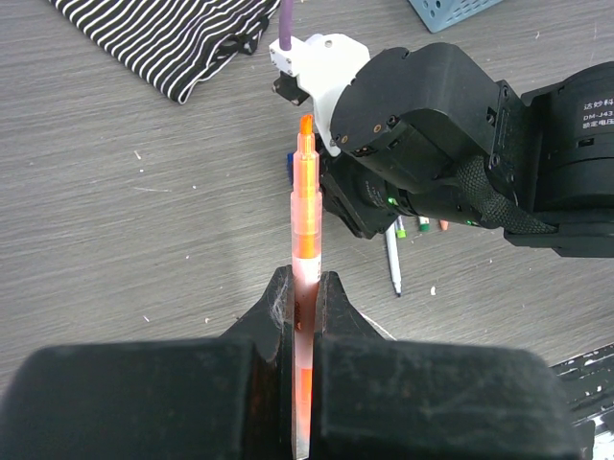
What's the camera depth reading for the spot at pixel (7, 294) in cm? 34.4
camera to the spot at pixel (175, 218) distance pls
Use cm. 37.9
Depth-wise, the spot at pixel (435, 57) or the spot at pixel (508, 246): which comes first? spot at pixel (435, 57)
distance the spot at pixel (482, 329) and the spot at pixel (353, 107)
Use cm. 31.8
Estimate the camera's range to the spot at pixel (31, 327). Use cm. 34.1
Give me the range from the camera to the spot at pixel (482, 329). Use cm. 40.4
What depth would a depth sensor at the camera report for the spot at pixel (353, 107) in cm? 19.1
